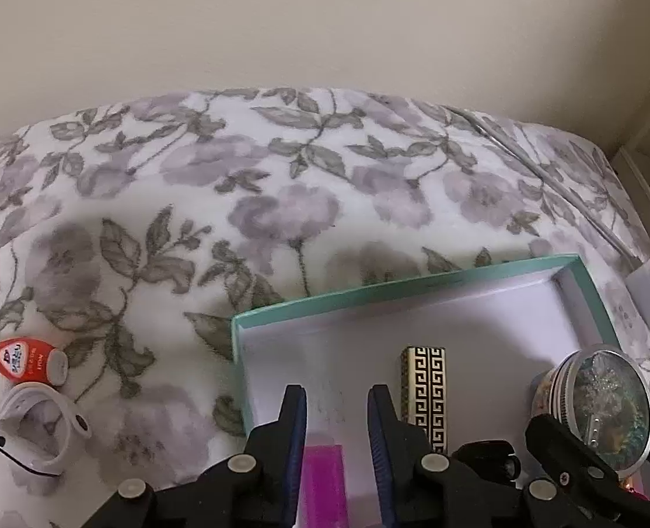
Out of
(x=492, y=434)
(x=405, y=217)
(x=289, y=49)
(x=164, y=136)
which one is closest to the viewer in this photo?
(x=492, y=434)

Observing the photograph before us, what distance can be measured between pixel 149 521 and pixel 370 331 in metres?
0.151

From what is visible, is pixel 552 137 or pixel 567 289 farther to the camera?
pixel 552 137

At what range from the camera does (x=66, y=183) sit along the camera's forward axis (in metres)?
0.228

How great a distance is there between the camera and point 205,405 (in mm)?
162

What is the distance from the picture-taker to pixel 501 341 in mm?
195

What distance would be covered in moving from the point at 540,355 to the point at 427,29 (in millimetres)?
295

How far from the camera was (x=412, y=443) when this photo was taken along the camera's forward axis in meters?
0.082

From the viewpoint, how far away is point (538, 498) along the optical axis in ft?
0.177

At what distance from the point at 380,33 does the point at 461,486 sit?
342 mm

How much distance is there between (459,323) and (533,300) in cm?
6.5

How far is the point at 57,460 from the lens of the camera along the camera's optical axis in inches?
4.62

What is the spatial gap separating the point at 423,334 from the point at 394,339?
0.060 ft

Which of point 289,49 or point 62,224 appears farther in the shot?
point 289,49

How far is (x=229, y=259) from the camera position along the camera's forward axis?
205 millimetres

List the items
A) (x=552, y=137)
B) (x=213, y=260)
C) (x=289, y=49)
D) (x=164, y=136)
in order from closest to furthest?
(x=213, y=260) < (x=164, y=136) < (x=289, y=49) < (x=552, y=137)

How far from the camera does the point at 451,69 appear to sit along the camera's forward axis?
31.3 centimetres

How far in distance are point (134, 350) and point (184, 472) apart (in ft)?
0.231

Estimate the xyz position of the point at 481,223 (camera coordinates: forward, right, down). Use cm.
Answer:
(24.4, 11.4, -3.1)

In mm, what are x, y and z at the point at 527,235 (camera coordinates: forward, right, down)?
(246, 156, -25)

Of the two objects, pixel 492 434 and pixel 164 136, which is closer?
pixel 492 434

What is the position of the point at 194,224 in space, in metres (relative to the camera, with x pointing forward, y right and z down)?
(0.215, -0.082, -0.026)

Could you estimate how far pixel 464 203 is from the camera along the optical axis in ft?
0.825
